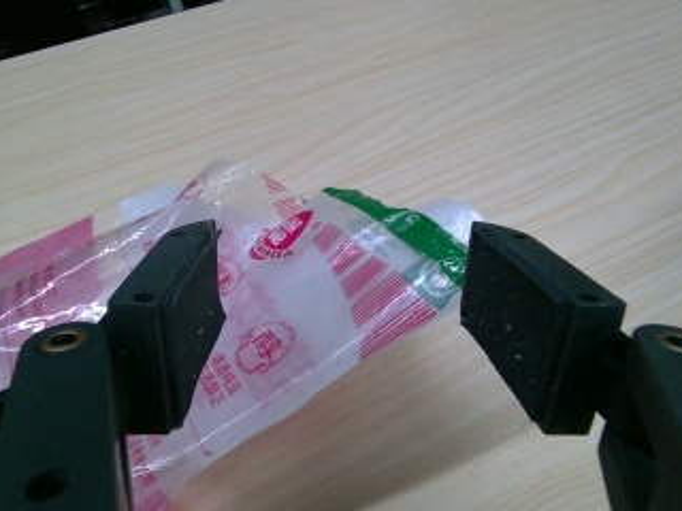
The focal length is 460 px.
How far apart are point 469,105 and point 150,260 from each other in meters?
0.252

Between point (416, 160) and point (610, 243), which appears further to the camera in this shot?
point (416, 160)

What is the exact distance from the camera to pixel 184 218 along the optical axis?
6.79 inches

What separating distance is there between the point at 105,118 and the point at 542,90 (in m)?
0.284

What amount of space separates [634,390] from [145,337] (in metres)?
0.073

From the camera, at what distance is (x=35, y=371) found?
61 mm

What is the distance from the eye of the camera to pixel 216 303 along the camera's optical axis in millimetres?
98

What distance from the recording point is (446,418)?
0.167 meters

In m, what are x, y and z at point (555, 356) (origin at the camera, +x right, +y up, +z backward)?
(0.035, -0.017, -0.078)

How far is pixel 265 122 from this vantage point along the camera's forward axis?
11.27 inches

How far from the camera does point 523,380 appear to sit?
8.7cm

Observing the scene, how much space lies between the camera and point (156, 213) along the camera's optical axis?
17.3 centimetres

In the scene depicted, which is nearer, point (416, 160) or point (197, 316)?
point (197, 316)

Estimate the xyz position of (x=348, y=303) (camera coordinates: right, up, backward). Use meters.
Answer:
(0.002, -0.015, -0.142)

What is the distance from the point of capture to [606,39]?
332 mm

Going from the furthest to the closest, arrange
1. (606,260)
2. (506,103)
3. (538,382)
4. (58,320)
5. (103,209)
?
(506,103) → (103,209) → (606,260) → (58,320) → (538,382)

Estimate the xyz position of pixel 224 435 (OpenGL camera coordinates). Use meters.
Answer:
(-0.032, -0.049, -0.123)

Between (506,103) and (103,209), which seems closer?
(103,209)

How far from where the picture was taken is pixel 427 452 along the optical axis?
0.160 m

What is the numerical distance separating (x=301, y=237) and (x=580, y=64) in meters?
0.252

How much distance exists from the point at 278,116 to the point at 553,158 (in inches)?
6.35

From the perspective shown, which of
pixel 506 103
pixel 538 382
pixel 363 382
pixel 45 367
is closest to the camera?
pixel 45 367

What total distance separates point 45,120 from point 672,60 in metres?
0.417
